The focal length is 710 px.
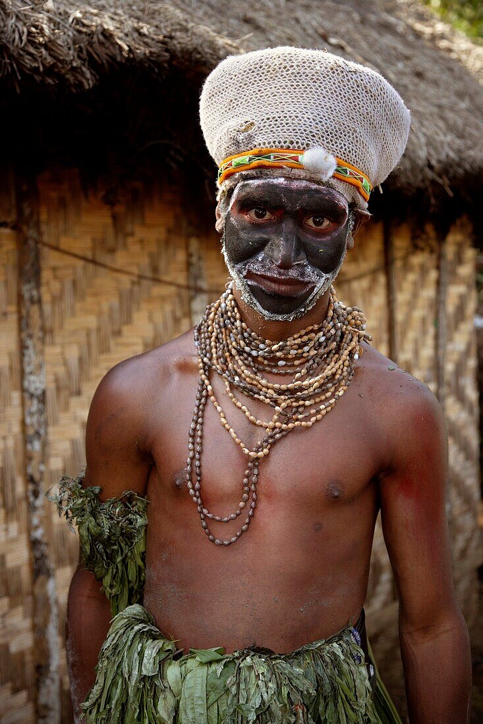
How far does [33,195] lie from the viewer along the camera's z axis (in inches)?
120

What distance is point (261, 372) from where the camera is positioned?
1816 mm

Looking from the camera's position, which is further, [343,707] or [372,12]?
[372,12]

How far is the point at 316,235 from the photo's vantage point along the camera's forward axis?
5.54 ft

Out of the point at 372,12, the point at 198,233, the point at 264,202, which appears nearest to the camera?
the point at 264,202

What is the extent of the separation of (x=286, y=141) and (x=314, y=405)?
64 centimetres

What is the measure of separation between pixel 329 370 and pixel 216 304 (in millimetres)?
365

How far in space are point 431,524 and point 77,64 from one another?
1.90m

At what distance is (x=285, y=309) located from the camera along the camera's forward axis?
5.56ft

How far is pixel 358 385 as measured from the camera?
1816mm

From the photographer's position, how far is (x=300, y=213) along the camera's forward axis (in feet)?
5.42

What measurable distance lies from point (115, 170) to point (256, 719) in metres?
2.33

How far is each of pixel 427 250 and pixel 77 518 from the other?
3838 mm

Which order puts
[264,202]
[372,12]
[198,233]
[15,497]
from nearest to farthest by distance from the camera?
[264,202] < [15,497] < [198,233] < [372,12]

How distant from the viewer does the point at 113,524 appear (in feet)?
6.07

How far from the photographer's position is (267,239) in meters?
1.67

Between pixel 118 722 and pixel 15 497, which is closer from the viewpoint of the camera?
pixel 118 722

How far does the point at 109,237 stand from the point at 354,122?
75.2 inches

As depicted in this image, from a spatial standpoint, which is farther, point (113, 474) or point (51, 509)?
point (51, 509)

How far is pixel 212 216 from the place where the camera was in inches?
144

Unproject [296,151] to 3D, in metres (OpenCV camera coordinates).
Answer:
(0.12, -0.48, 1.60)

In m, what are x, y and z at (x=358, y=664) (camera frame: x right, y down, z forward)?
(0.29, 0.76, 1.76)

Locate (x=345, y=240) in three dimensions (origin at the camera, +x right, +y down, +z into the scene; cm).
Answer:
(26, -30, 174)
